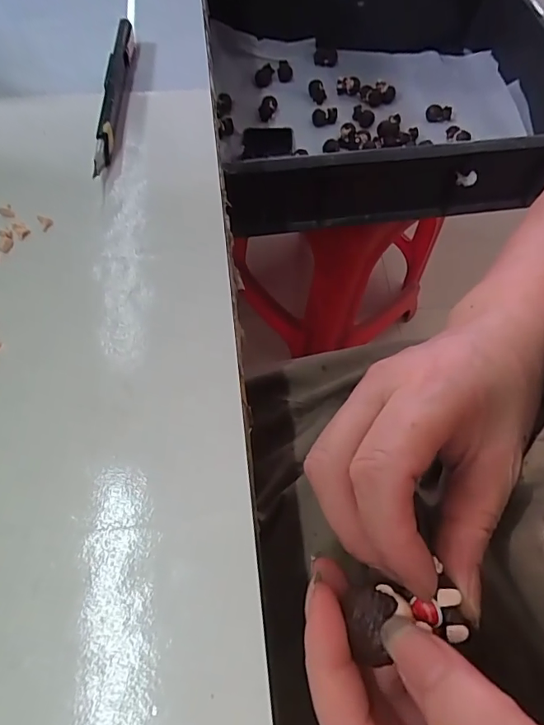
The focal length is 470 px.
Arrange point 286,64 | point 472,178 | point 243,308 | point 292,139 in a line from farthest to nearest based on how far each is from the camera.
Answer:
point 243,308 → point 286,64 → point 292,139 → point 472,178

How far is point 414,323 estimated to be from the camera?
1167mm

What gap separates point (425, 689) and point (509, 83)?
0.90 meters

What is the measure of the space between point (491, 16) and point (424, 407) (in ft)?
3.05

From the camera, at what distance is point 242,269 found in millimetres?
970

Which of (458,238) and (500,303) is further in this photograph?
(458,238)

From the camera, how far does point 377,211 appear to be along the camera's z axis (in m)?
0.65

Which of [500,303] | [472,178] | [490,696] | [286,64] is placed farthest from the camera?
[286,64]

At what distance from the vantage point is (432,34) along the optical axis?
81.1 cm

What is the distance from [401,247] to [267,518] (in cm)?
89.6

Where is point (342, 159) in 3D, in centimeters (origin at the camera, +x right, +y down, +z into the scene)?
(8.1, -23.2, 54.1)

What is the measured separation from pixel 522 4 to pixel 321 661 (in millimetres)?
1011

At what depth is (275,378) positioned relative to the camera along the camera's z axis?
0.34 meters

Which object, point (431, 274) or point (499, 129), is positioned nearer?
point (499, 129)

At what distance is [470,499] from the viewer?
0.564 ft

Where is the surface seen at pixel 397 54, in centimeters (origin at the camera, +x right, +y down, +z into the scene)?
(22.0, -53.8, 82.9)

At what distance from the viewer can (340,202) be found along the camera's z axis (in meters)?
0.61

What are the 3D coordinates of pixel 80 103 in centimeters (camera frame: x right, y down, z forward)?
(-11.6, -15.7, 28.4)

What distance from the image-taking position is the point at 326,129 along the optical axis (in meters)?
0.73

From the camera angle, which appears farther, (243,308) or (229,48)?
(243,308)

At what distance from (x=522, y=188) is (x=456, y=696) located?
0.66 meters

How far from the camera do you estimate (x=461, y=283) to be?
2.927 feet
